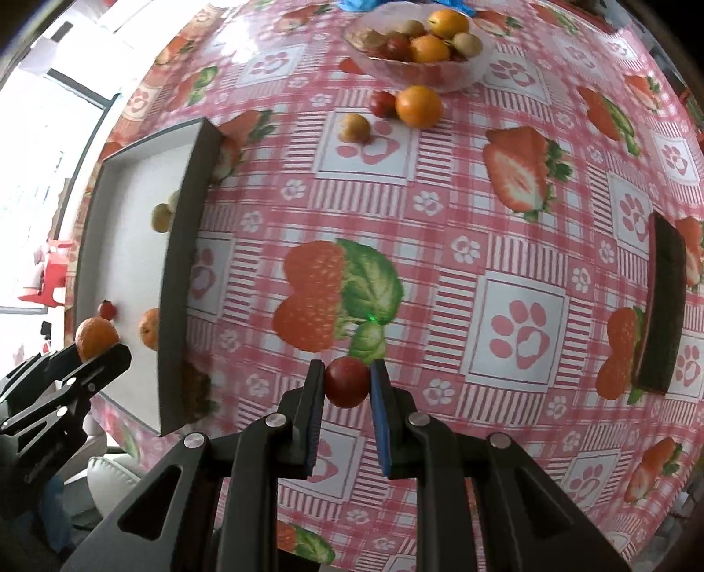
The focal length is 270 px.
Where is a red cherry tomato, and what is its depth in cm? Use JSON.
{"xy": [348, 378], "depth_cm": 11.1}
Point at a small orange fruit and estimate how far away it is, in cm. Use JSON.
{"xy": [419, 106], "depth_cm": 14.9}
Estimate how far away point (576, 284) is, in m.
0.14
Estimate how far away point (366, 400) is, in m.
0.18
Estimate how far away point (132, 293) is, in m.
0.23
